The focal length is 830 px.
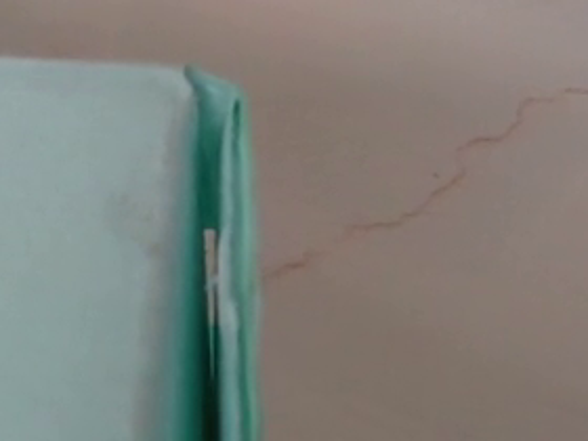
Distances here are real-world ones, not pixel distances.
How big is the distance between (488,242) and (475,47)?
5.4 centimetres

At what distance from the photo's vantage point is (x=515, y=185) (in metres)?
0.208

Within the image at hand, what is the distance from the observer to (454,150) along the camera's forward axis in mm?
211

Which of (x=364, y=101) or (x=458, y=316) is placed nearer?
(x=458, y=316)

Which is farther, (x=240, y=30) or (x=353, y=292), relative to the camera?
(x=240, y=30)

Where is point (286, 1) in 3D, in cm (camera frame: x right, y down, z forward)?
(-0.2, -5.9, 22.5)

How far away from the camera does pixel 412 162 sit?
8.22 inches

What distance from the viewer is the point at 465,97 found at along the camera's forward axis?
8.54 inches

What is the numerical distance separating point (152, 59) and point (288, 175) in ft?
0.160

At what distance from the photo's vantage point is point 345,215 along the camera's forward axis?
20.2cm

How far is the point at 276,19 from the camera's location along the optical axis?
22.3 centimetres

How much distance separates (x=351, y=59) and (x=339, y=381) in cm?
8.4

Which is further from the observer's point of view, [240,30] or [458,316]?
[240,30]

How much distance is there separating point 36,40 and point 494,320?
5.36 inches

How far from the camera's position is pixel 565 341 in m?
0.194

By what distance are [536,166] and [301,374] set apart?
78mm

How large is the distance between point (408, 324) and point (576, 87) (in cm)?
7.8

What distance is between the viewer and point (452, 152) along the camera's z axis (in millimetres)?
211

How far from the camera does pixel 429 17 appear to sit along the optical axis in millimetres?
225

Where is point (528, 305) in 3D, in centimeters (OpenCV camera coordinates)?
(5.3, 2.0, 19.6)

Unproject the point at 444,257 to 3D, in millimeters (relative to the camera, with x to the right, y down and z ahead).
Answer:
(35, 9, 200)
